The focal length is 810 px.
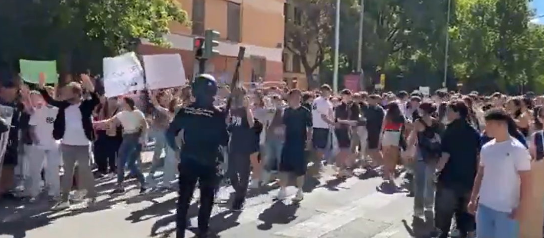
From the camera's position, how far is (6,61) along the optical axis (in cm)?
2173

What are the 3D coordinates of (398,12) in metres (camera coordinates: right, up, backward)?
(8.75, 7.39, -55.97)

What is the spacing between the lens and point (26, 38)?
68.8ft

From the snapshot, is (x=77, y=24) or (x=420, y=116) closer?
(x=420, y=116)

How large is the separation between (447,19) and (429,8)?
5.70ft

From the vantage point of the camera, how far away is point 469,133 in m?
8.80

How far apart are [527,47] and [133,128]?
178 ft

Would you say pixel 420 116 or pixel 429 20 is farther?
pixel 429 20

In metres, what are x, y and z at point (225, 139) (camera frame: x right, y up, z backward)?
(-0.48, -0.21, -8.33)

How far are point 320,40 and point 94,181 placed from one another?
42481 mm

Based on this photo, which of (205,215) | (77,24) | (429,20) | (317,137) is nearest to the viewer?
(205,215)

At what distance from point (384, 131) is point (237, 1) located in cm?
2532

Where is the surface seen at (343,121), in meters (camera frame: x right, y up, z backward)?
(1.49, -0.06, -16.73)

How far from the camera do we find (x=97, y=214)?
10751 mm

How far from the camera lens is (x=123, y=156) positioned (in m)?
12.9

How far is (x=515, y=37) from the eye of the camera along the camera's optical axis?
62262mm

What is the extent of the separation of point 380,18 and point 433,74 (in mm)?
7160

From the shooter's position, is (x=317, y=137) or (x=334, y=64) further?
(x=334, y=64)

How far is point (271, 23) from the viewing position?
4393 centimetres

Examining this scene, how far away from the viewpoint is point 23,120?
11.5m

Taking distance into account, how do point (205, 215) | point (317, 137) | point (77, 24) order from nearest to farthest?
point (205, 215)
point (317, 137)
point (77, 24)

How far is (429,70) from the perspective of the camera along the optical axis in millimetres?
58688

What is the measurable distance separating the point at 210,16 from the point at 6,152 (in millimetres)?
25886
